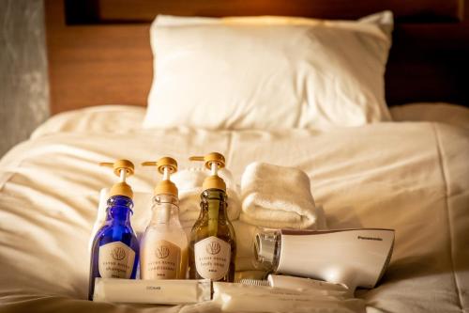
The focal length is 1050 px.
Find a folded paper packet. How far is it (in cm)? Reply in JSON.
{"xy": [152, 290], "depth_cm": 158.8}
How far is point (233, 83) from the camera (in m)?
2.665
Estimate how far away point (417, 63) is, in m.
3.078
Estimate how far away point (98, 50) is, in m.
3.161
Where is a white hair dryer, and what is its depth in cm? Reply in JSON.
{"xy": [327, 254], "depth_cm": 167.8}
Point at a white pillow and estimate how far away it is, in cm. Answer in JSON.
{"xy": [269, 73], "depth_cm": 265.2}
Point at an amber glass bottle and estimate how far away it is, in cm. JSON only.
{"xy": [213, 229], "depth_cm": 166.8}
